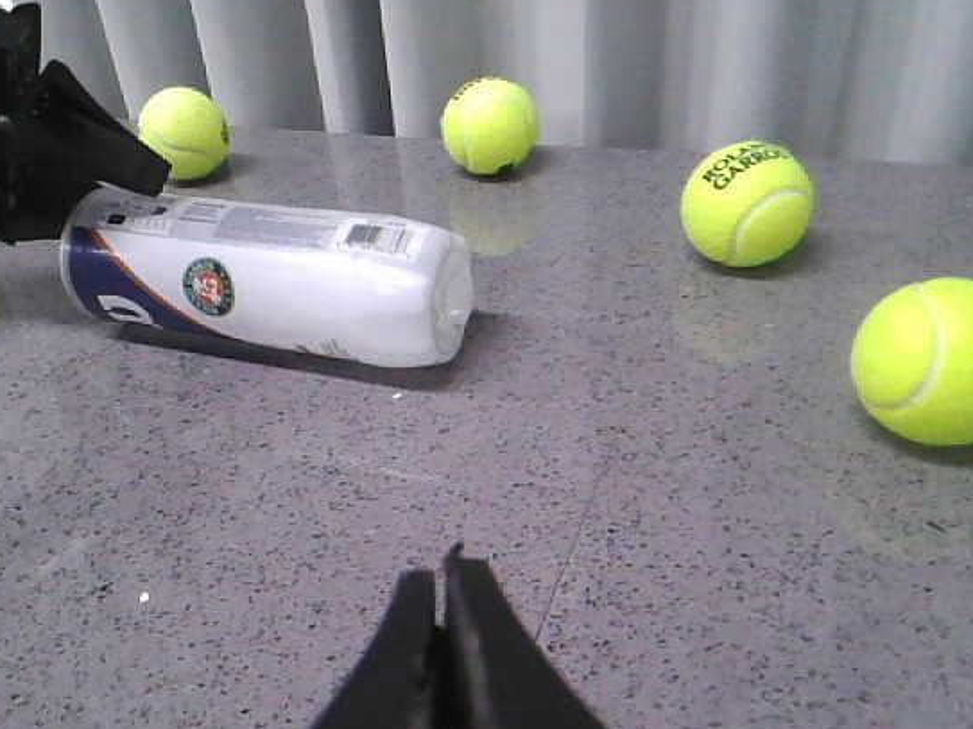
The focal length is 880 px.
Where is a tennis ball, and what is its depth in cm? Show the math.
Pixel: (930, 346)
Edge pixels: (929, 280), (929, 443)
Size in pixels = 443 - 280 = 163 px
Physical size ≈ 6.1 cm
Depth = focal length * physical size / size in pixels = 880 * 6.1 / 163 = 32.9 cm
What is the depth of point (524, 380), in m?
0.411
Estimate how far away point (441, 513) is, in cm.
34.2
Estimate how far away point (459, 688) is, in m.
0.088
